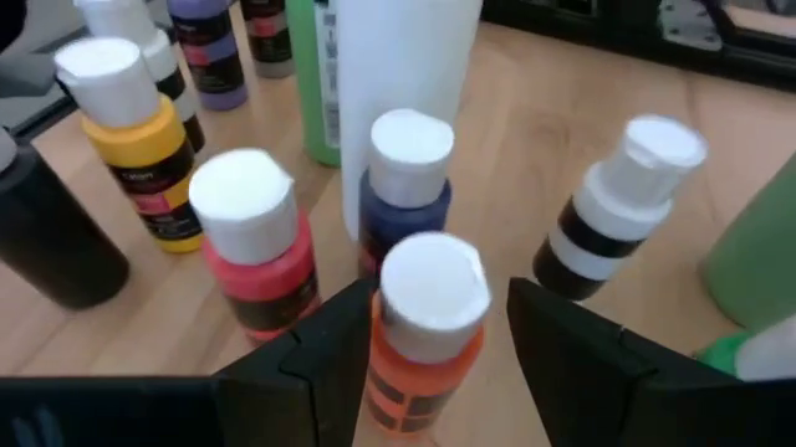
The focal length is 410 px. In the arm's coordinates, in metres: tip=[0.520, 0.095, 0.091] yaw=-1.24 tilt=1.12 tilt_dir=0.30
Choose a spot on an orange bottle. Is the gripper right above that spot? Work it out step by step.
Orange bottle: at (427, 325)
Going straight down, the gripper lands at: (438, 296)
Offset right in the image ≈ -0.005 m
Offset up in the image ≈ -0.016 m
Image right, in the arm's axes = (cos(yaw), sin(yaw)) = (cos(-1.24), sin(-1.24)) = (0.325, -0.946)
Image up, in the arm's axes = (-sin(yaw), cos(yaw)) = (0.946, 0.325)
Move = offset right · image right + offset up · image up = -0.005 · (0.325, -0.946) + (-0.016) · (0.946, 0.325) = (-0.017, 0.000) m
Goal = tip + move = (0.520, 0.095) + (-0.017, 0.000) = (0.503, 0.095) m
Length of the move = √((-0.017)² + 0.000²) = 0.017 m
Lined up (within 0.02 m)? 0.017 < 0.02, so yes
